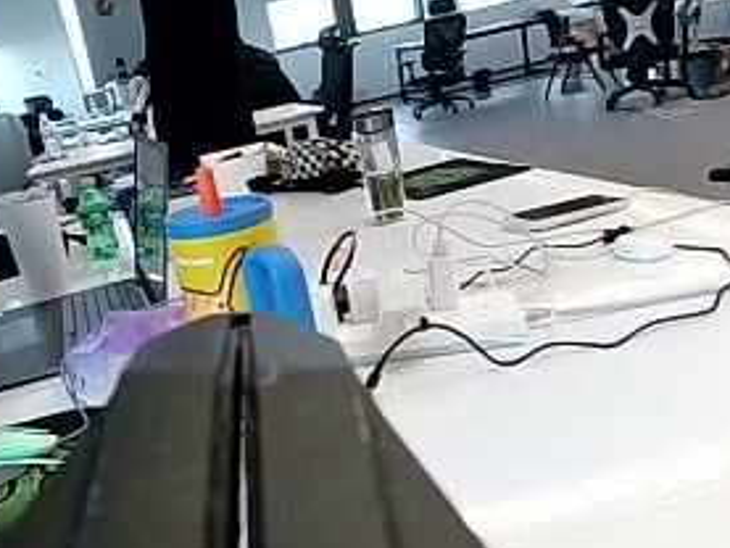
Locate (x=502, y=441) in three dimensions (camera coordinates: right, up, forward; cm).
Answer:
(10.0, -12.6, 62.1)

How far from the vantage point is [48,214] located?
1.22m

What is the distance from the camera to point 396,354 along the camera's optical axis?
2.606 ft

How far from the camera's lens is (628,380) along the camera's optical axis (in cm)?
68.4

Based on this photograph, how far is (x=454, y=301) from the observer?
0.82m

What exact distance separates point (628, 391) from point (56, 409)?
0.54 metres

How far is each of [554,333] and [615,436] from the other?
0.643ft

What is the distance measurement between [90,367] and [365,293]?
28.9 cm

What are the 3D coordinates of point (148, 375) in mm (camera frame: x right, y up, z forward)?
(-22, -10, 78)

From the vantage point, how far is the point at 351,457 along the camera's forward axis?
0.07m

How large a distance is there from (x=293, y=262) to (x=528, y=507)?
8.64 inches

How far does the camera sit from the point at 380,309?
2.720 feet

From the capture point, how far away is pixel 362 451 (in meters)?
0.07

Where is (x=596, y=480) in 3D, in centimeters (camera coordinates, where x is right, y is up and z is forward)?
(14.8, -13.6, 55.4)

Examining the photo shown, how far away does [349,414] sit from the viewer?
0.239 feet

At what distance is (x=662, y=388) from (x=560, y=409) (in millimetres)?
80

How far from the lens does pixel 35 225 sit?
1.20 metres
